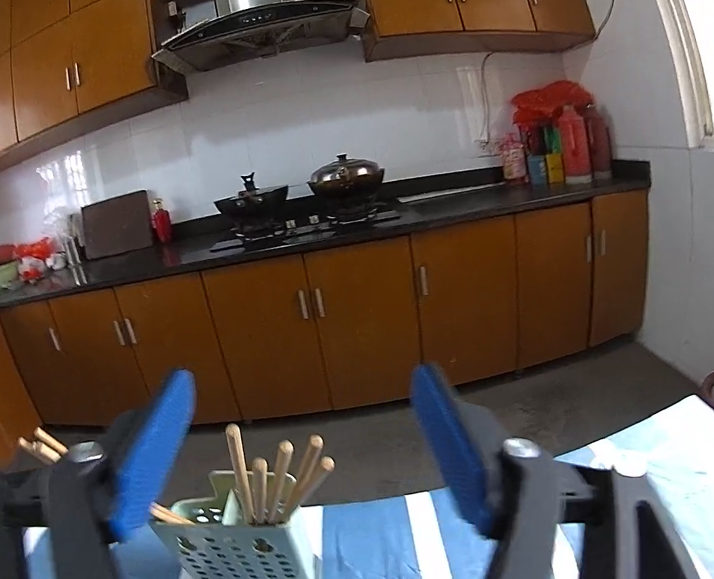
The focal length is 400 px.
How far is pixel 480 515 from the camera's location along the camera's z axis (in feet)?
0.241

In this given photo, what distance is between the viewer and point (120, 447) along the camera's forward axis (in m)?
0.079

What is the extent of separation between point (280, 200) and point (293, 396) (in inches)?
31.30

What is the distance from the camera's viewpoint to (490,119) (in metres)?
1.835

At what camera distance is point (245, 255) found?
1361 mm

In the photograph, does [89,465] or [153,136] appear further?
[153,136]

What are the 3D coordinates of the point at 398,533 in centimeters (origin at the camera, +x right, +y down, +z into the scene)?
(5.6, 27.8, 39.5)

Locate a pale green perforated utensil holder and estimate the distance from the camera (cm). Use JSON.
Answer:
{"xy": [243, 550], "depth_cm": 28.3}

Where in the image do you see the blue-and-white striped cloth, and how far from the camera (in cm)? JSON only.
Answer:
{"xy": [409, 559], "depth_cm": 35.6}

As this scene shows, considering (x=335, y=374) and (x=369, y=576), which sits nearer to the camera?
(x=369, y=576)

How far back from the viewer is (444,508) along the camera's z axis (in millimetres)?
421

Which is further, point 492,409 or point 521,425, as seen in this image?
point 492,409

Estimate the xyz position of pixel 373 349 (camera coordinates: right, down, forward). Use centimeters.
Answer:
(6.5, 22.7, 152.2)

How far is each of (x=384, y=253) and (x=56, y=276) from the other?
1.585m

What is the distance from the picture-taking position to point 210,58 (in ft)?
4.931

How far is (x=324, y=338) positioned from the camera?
4.884 ft

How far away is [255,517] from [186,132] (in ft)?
6.254

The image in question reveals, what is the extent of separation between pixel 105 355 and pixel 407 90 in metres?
1.852

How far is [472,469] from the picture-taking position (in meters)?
0.084
